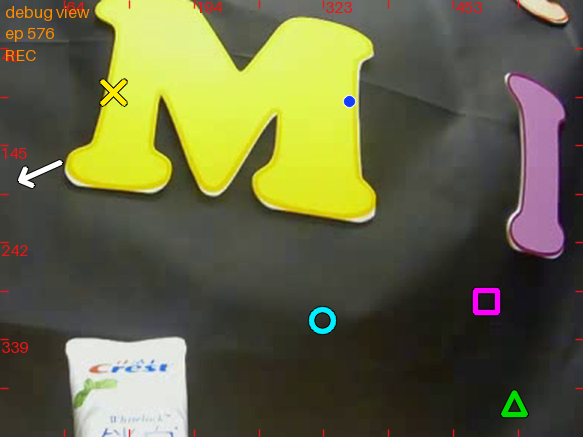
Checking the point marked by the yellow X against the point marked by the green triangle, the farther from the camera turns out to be the point marked by the green triangle.
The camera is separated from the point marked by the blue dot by 60.6 cm.
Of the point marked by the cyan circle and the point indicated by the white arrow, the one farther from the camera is the point marked by the cyan circle.
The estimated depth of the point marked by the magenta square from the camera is 62.2 cm.
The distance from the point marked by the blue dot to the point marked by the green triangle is 52.6 cm.
